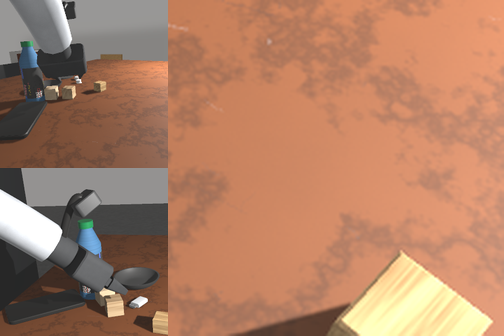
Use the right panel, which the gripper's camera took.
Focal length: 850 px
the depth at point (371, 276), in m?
0.241 m

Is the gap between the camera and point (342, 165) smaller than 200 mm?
No

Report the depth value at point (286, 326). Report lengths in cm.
22.5 cm

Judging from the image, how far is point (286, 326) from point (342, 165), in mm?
57 mm

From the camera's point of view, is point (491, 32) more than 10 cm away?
Yes

